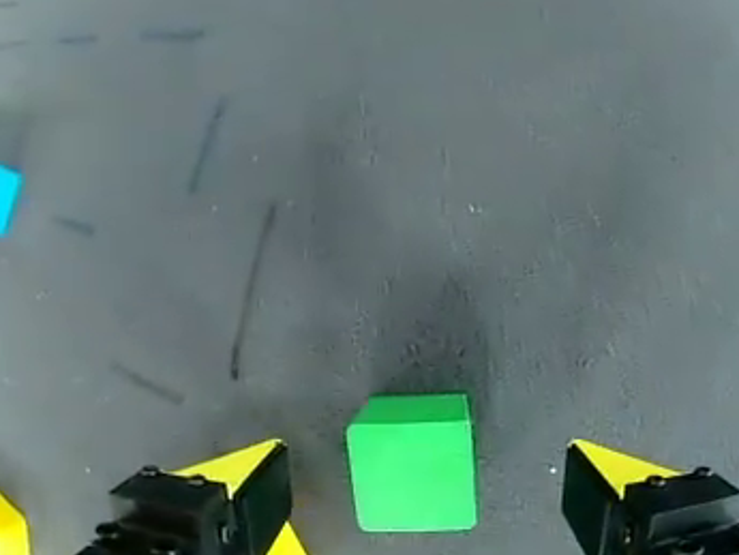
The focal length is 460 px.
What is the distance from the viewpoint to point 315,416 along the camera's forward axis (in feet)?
0.449

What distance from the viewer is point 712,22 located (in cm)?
11.8

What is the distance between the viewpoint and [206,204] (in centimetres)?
14.7

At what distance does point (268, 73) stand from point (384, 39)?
0.136ft

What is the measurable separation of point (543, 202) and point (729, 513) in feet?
0.329

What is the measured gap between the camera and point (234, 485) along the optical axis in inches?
3.40

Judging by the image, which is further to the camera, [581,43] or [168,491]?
[581,43]

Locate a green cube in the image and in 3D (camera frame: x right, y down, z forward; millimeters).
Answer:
[412, 463], at (9, 44, 99)

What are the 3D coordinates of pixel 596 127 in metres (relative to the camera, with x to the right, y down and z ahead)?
(0.071, -0.049, 0.126)

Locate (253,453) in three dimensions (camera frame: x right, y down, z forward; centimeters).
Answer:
(-3.0, 4.2, 10.3)

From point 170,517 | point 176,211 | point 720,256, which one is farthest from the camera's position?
point 176,211

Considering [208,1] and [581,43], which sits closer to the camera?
[581,43]

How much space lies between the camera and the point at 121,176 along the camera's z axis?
154 millimetres

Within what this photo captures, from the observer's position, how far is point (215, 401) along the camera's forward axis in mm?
143

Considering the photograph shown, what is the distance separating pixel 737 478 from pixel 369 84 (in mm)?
191

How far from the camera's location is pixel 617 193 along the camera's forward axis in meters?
0.124

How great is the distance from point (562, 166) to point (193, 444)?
154mm

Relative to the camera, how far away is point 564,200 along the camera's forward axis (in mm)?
127
